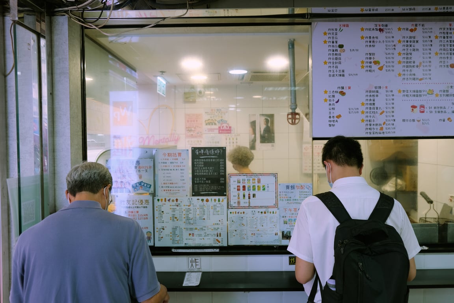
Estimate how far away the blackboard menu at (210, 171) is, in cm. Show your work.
Edge pixels: (208, 147), (208, 196)
Real size ≈ 37.6 cm
Size in pixels = 196 − 147 = 49 px
Focal length ≈ 270 px
Depth = focal length × real size ÷ size in pixels = 270 × 37.6 ÷ 49 = 207.2 cm
